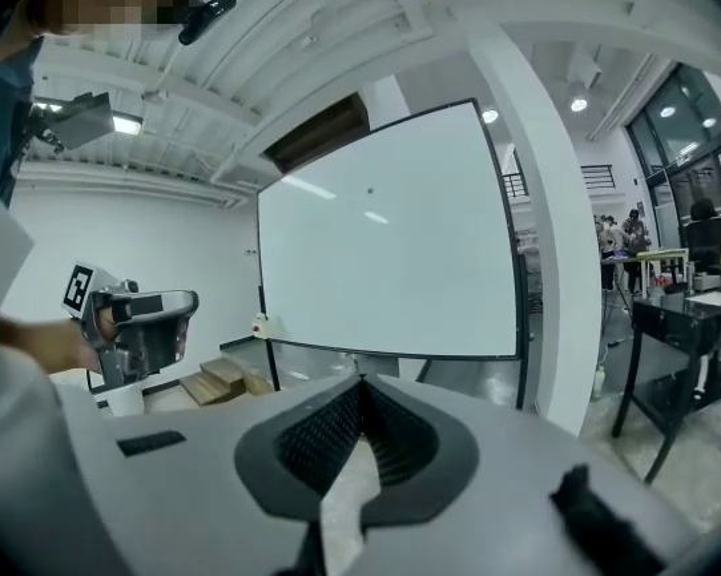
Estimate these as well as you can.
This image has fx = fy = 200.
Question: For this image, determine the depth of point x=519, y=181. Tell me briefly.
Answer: Depth: 3.46m.

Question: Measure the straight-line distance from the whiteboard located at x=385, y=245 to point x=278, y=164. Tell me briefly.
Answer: ~2.15m

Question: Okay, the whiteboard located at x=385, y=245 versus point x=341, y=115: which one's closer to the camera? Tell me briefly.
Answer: the whiteboard located at x=385, y=245

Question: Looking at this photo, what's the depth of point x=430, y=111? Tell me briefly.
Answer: Looks like 0.54m.

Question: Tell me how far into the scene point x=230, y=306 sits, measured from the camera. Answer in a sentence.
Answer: Point x=230, y=306 sits about 2.70m away.

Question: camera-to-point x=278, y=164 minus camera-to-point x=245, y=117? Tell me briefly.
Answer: Close to 0.69m.

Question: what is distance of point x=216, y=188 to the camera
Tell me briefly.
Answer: 2.17m from the camera.

